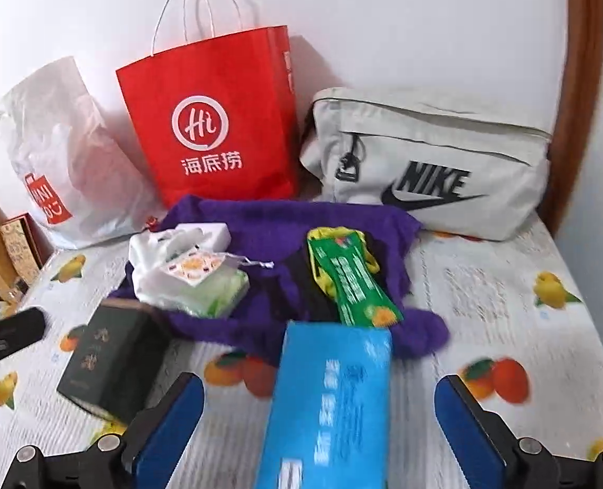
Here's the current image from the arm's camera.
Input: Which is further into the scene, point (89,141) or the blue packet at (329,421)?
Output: point (89,141)
